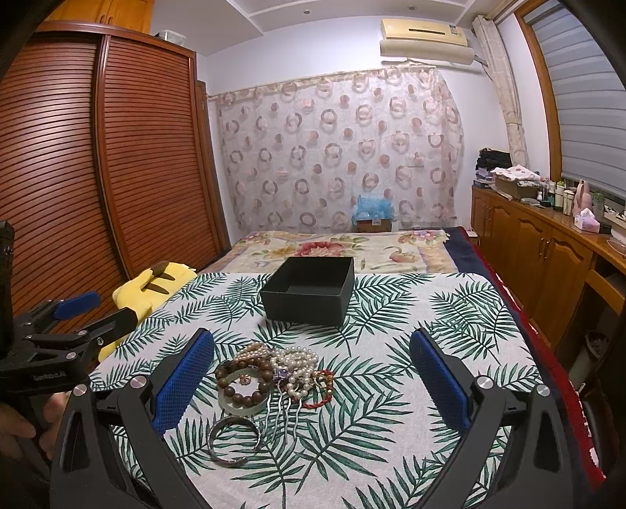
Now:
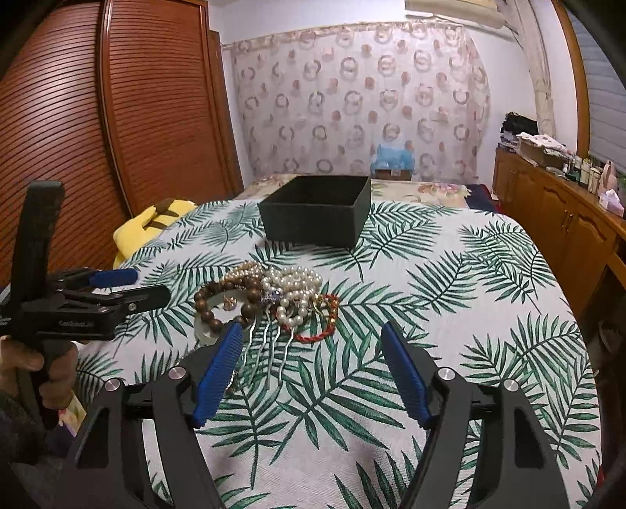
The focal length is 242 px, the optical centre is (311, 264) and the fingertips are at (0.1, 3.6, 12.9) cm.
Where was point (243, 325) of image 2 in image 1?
[261, 398]
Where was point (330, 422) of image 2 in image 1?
[334, 462]
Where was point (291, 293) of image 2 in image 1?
[296, 372]
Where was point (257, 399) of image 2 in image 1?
[279, 452]
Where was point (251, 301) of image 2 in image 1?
[266, 380]
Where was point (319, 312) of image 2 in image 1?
[318, 384]
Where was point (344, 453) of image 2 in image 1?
[346, 482]
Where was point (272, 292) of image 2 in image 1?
[279, 370]
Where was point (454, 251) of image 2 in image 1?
[425, 321]
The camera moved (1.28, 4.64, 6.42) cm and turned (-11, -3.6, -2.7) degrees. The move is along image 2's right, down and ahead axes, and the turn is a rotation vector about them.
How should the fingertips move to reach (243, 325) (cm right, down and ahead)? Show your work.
Match in image 1: (261, 398)
Lens distortion: too large to triangulate
Depth ≈ 19.9 cm
Right of the camera ≈ -5.9 cm
Down from the camera ≈ 5.3 cm
Offset = (right, down, depth) − fingertips = (-5.9, 5.3, 19.9) − (0.1, 3.6, 12.9) = (-6.0, 1.7, 7.0) cm
Is that point where the fingertips would close? no
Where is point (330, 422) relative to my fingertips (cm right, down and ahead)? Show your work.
Match in image 1: (334, 462)
Lens distortion: too large to triangulate
Depth ≈ 13.4 cm
Right of the camera ≈ 1.2 cm
Down from the camera ≈ 10.4 cm
Offset = (right, down, depth) − fingertips = (1.2, 10.4, 13.4) − (0.1, 3.6, 12.9) = (1.1, 6.8, 0.5) cm
Is that point where the fingertips would close? no
